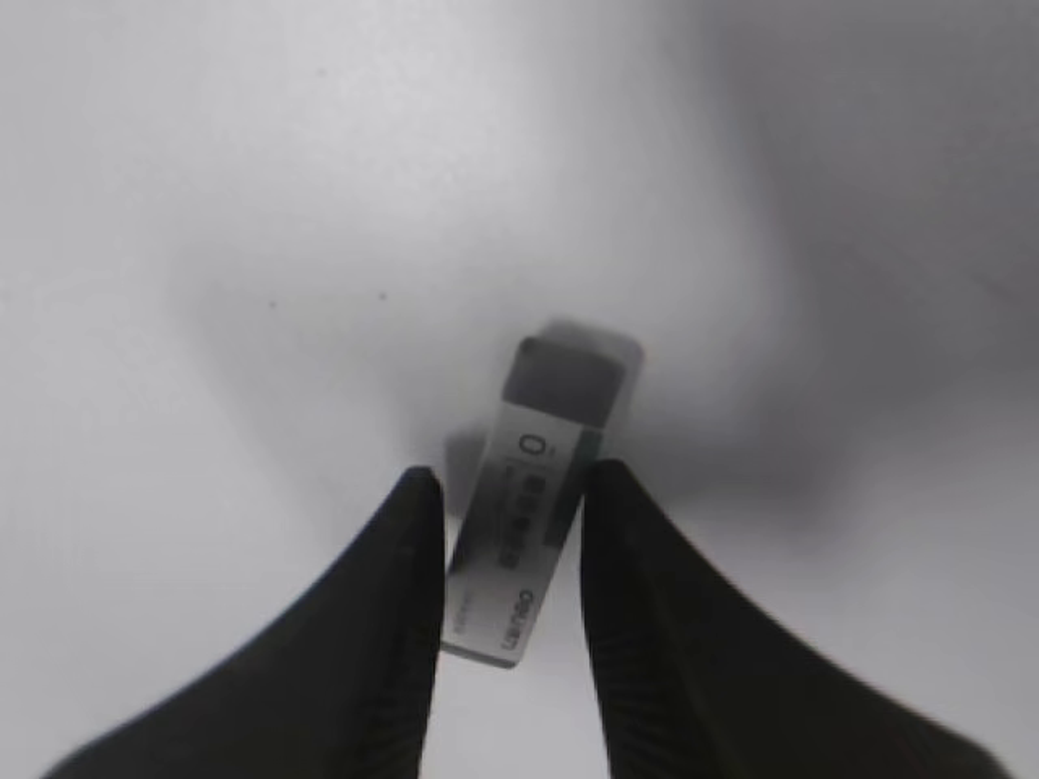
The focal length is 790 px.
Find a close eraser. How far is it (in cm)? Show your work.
Position in the image: (531, 505)
Opposite edges: (476, 485), (571, 519)
Apparent size = √((571 - 476)² + (519 - 485)²) = 101 px
Real size ≈ 1.5 cm
Depth = focal length × real size / apparent size = 790 × 1.5 / 101 = 11.7 cm
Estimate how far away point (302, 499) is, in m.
0.133
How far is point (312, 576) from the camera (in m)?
0.140
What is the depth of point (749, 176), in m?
0.107
